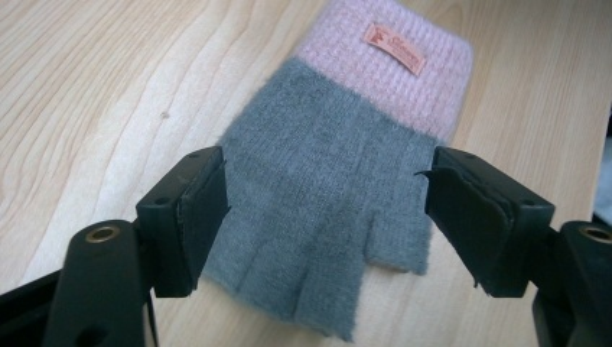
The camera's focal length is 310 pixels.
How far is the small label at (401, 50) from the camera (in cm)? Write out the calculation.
Real span ~ 3.1 cm
Edge pixels: (368, 28), (423, 65)
Span in pixels = sqrt((423 - 368)**2 + (65 - 28)**2) = 66 px
Depth = focal length * real span / span in pixels = 310 * 3.1 / 66 = 14.6 cm
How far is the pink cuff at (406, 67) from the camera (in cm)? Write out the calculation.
Real span ~ 7.8 cm
Edge pixels: (319, 18), (462, 99)
Span in pixels = sqrt((462 - 319)**2 + (99 - 18)**2) = 164 px
Depth = focal length * real span / span in pixels = 310 * 7.8 / 164 = 14.7 cm
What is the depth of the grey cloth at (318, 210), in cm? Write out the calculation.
Real span ~ 10.1 cm
Edge pixels: (262, 308), (377, 111)
Span in pixels = sqrt((377 - 262)**2 + (308 - 111)**2) = 228 px
Depth = focal length * real span / span in pixels = 310 * 10.1 / 228 = 13.7 cm
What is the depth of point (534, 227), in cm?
6.8
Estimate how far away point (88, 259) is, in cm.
6.1
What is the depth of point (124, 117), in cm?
15.8
